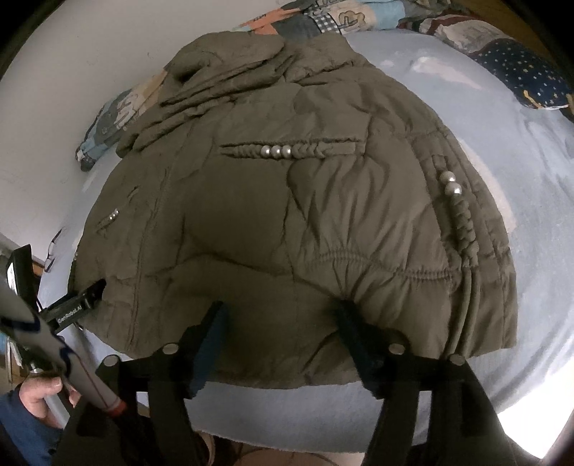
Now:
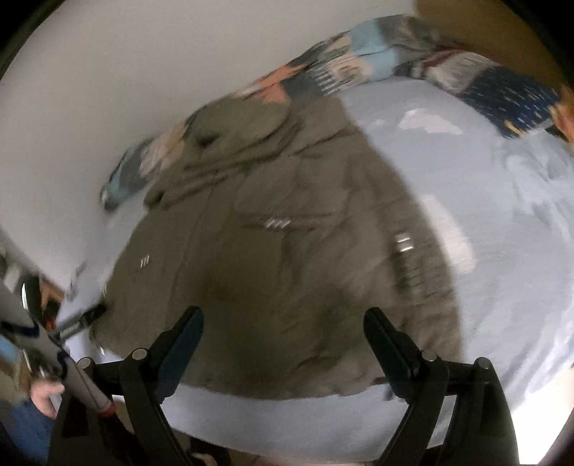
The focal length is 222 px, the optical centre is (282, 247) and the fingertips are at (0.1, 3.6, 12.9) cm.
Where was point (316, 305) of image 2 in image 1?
[343, 264]
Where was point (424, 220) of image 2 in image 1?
[468, 161]
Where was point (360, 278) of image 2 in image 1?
[401, 229]
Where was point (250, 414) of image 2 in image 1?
[256, 403]
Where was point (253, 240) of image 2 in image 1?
[243, 174]
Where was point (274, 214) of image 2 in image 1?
[272, 140]
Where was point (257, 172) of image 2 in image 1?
[248, 100]
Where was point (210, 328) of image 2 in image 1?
[194, 296]
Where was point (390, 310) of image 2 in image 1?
[439, 273]
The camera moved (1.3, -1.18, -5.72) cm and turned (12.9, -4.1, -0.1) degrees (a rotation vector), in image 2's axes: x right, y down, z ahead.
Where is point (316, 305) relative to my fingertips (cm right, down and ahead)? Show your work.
Match in image 1: (343, 264)
Lens distortion: small
Without the rotation = (343, 264) rotated by (-12.9, 4.1, 0.1) degrees = (364, 317)
Shift in x = 364 - 316 = 48 px
Pixels from centre = 364 - 282 = 82 px
Depth = (focal length * move right - pixels from centre * move ahead) / shift = (222 * 1.3 - 82 * (-5.72)) / 48 = (288.6 - (-469.04)) / 48 = 757.64 / 48 = 15.8 cm
Right of the camera ~ 2.5 cm
Down from the camera ~ 4.3 cm
From the fingertips = (right, down, depth) - fingertips = (2.5, 4.3, 15.8) - (0.1, 3.6, 12.9) = (2.4, 0.7, 2.9) cm
Would closing now pinch that exact spot? no
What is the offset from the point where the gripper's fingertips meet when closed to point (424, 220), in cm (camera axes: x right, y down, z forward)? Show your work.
Match in image 1: (468, 161)
Lens distortion: too large to triangulate
Estimated depth ~ 16.0 cm
Right of the camera ~ 12.1 cm
Down from the camera ~ -2.2 cm
From the fingertips = (right, down, depth) - fingertips = (12.1, -2.2, 16.0) - (0.1, 3.6, 12.9) = (12.0, -5.8, 3.1) cm
Would closing now pinch that exact spot? no
